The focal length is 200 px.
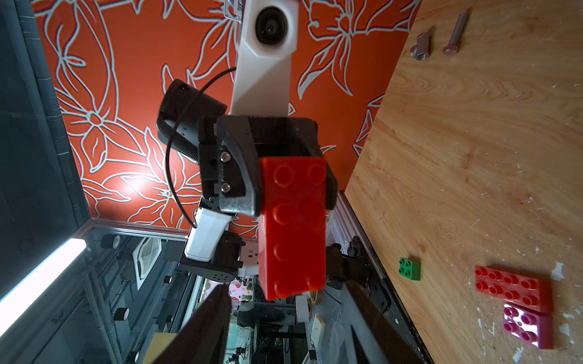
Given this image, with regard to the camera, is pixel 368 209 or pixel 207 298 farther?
pixel 368 209

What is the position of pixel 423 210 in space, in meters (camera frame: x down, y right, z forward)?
(0.063, 0.278, 0.409)

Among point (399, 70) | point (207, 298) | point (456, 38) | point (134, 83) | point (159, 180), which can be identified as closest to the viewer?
point (207, 298)

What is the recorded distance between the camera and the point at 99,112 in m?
0.636

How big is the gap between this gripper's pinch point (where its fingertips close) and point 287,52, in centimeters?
14.1

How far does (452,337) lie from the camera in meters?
0.320

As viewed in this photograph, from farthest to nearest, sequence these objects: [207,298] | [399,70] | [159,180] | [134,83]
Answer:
[159,180], [134,83], [399,70], [207,298]

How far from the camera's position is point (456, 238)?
338mm

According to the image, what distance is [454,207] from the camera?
34.9cm

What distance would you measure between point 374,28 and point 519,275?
60.2cm

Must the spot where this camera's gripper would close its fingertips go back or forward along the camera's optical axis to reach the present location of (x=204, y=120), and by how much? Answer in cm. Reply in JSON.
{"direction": "forward", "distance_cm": 6.0}

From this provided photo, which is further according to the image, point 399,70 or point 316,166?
point 399,70

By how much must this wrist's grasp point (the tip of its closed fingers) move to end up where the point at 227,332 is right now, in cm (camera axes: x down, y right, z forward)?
(0.9, -2.4, -1.1)

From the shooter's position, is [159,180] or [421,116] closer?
[421,116]

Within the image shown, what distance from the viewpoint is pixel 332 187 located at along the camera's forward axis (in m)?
0.102

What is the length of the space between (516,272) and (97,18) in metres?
0.972

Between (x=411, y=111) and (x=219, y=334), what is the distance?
1.839 ft

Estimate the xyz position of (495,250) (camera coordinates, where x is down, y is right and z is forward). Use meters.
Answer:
(0.095, 0.292, 0.284)

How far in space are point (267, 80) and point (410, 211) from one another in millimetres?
426

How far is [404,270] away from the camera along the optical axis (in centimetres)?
40.6

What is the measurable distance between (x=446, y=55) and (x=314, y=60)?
0.322 meters

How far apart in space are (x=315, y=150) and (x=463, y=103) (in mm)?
389

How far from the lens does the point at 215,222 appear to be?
0.364 meters

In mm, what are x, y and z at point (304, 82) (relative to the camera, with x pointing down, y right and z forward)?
(-273, 60, 632)

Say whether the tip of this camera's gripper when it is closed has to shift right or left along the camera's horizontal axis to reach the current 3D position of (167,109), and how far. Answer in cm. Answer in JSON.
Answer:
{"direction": "left", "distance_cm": 12.1}

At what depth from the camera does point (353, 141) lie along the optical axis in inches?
28.30

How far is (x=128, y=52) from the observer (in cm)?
56.8
